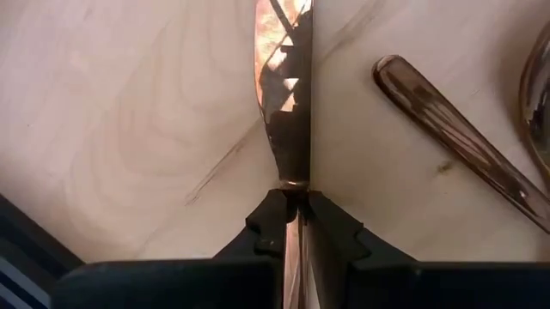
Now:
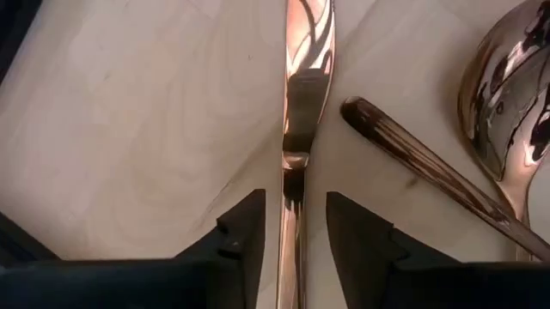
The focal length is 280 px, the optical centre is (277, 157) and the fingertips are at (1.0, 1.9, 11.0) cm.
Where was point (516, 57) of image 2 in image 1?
out of view
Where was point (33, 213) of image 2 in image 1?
[3, 170]
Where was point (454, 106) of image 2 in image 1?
[513, 77]
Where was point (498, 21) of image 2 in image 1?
out of view
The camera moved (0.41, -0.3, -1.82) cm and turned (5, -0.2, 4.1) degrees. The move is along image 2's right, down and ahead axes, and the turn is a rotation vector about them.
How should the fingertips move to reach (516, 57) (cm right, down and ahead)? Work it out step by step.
In image 1: out of view, so can't triangulate
Estimated depth ~ 9.1 cm
Right of the camera ~ 7.9 cm
Down from the camera ~ -3.3 cm
Offset = (right, down, depth) - fingertips = (7.9, -3.3, 9.1) - (1.0, 1.9, 11.0) = (6.9, -5.2, -1.9) cm
Is that point where the fingertips would close? no
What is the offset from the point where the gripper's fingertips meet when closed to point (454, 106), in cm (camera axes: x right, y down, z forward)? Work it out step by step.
In image 1: (513, 77)
Lens distortion: small
Corrected for the turn = (513, 77) rotated by (-5, 0.2, -4.1) degrees = (504, 86)
Disparity in x = 504 - 454 = 50 px
Pixels from centre = 504 - 277 = 227 px
Depth = (focal length * move right - pixels from centre * move ahead) / disparity = (280 * 0.41 - 227 * (-1.82)) / 50 = (114.8 - (-413.14)) / 50 = 527.94 / 50 = 10.6 cm
Right of the camera = (x - centre x) * depth / focal length = (454 - 277) * 10.6 / 280 = 6.7 cm
Down from the camera = (y - centre y) * depth / focal length = (106 - 157) * 10.6 / 280 = -1.9 cm
Offset = (right, down, depth) - fingertips = (6.7, -1.9, 10.6) - (1.0, 1.9, 11.0) = (5.7, -3.8, -0.4) cm
Is that point where the fingertips would close? no
